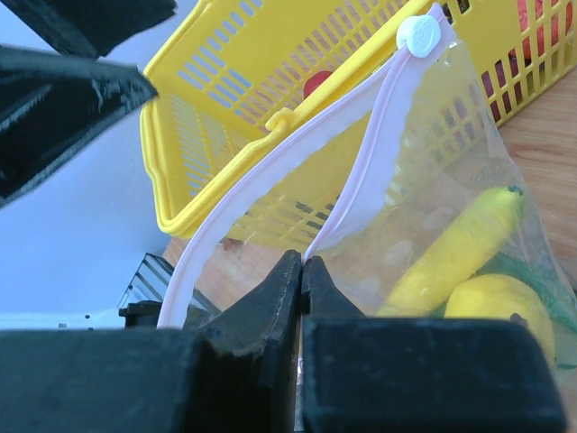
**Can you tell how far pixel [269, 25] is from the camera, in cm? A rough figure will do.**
About 54 centimeters

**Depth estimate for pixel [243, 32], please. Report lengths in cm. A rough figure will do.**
About 53 centimeters

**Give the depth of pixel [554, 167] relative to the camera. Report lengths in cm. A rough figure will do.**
About 38 centimeters

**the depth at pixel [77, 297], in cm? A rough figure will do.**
About 78 centimeters

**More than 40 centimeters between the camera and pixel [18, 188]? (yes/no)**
No

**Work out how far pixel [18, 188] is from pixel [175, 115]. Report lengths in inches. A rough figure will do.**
About 14 inches

